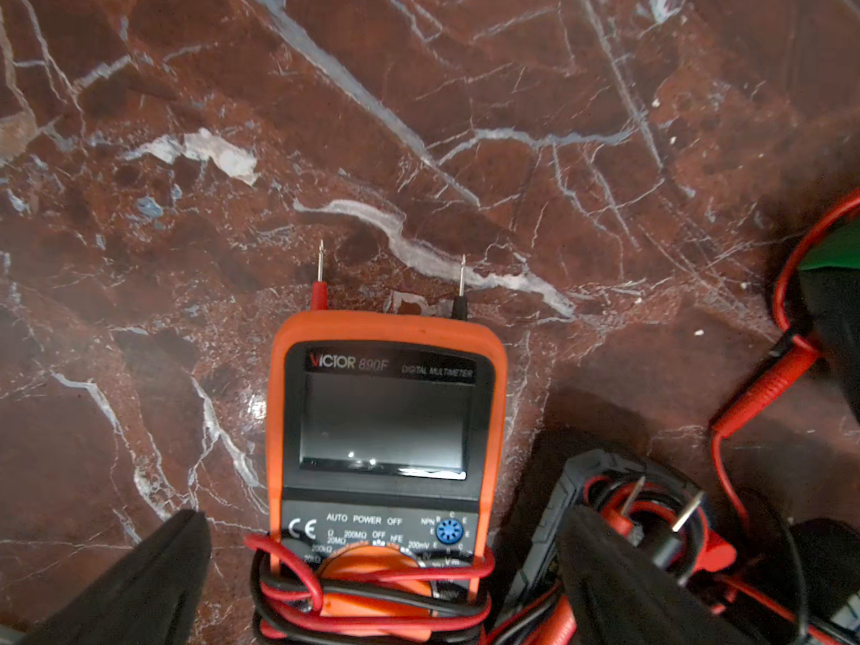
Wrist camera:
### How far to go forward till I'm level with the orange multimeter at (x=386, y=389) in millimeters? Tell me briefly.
The orange multimeter: 37 mm.

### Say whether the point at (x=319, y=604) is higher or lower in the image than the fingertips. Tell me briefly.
In the image, the point at (x=319, y=604) appears lower than the fingertips.

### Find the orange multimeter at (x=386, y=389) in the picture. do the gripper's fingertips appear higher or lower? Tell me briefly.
In the picture, the gripper's fingertips appear lower than the orange multimeter at (x=386, y=389).

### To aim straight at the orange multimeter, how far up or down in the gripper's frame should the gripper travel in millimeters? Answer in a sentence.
Nudge it 14 mm up.

